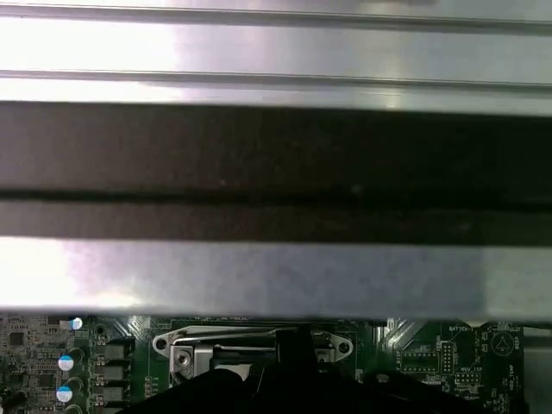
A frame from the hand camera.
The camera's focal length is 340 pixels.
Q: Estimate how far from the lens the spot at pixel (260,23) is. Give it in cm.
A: approximately 20.8 centimetres
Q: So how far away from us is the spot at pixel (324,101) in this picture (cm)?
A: approximately 21.2 centimetres
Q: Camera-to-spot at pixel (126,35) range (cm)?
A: approximately 20.6 centimetres
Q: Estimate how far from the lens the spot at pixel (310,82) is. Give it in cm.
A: approximately 21.1 centimetres
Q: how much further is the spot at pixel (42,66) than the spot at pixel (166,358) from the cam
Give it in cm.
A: approximately 3.2 centimetres
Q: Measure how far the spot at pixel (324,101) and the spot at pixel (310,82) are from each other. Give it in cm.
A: approximately 1.4 centimetres
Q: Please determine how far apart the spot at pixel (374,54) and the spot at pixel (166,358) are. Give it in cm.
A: approximately 21.2 centimetres
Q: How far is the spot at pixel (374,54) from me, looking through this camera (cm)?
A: approximately 21.0 centimetres
